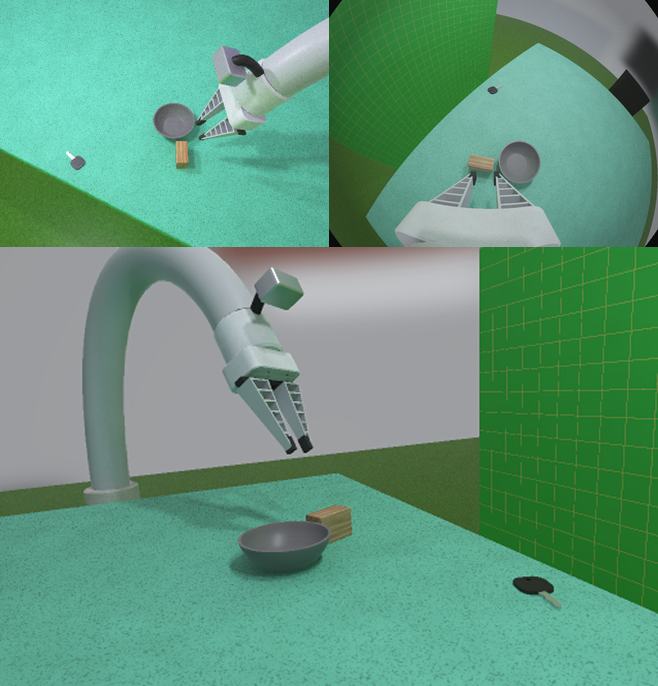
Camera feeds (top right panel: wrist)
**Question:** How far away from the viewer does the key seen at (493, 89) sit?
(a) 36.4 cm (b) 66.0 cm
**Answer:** a

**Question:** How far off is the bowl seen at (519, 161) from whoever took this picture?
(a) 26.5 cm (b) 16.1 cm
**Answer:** a

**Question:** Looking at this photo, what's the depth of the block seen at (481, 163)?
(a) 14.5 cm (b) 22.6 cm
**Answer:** b

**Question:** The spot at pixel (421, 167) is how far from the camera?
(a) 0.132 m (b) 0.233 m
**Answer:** b

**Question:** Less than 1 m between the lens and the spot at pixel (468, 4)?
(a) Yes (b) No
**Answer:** a

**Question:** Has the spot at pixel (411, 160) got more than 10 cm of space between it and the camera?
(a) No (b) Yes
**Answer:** b

